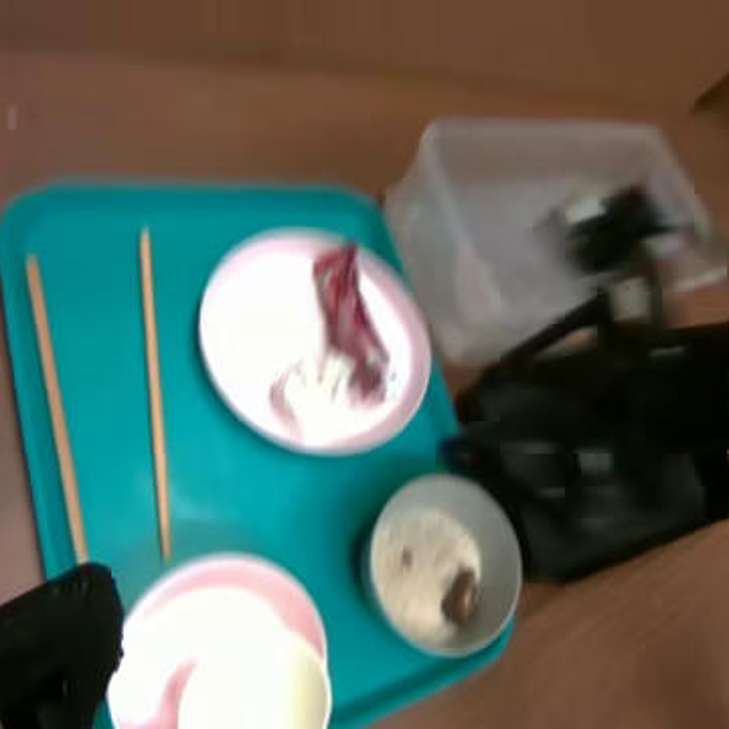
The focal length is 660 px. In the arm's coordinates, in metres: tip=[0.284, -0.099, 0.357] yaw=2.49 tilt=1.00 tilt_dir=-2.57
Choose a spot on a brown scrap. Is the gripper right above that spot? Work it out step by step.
Brown scrap: pixel (460, 594)
Spot straight below the gripper: (141, 658)
Offset right in the picture ~ 0.212 m
Offset up in the picture ~ 0.050 m
Picture right, in the arm's axes = (cos(yaw), sin(yaw)) = (cos(2.49), sin(2.49)) = (-0.795, 0.606)
Picture up, in the arm's axes = (-sin(yaw), cos(yaw)) = (-0.606, -0.795)
Move = offset right * picture right + offset up * picture up = 0.212 * (-0.795, 0.606) + 0.050 * (-0.606, -0.795) = (-0.199, 0.089) m
Target = tip + move = (0.284, -0.099) + (-0.199, 0.089) = (0.085, -0.010) m
Length of the move = sqrt((-0.199)**2 + 0.089**2) = 0.218 m
Lined up (within 0.02 m)? 0.218 >= 0.02, so no
